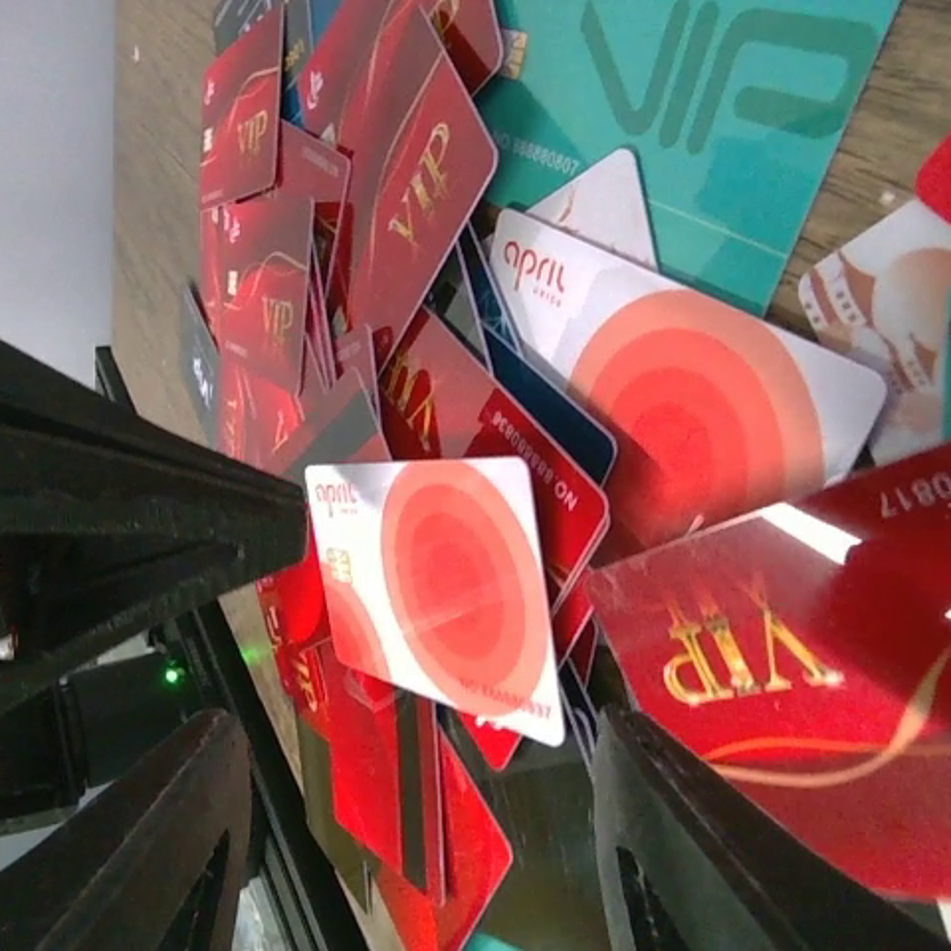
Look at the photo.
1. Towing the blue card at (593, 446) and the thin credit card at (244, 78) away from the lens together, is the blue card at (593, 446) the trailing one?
yes
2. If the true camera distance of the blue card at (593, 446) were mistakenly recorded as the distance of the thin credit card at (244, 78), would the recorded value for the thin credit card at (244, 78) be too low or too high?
too low
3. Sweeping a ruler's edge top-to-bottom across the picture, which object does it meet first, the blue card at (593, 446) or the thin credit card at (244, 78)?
the thin credit card
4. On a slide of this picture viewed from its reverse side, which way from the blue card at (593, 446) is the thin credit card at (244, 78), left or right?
right
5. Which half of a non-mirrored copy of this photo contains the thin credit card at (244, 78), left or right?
left
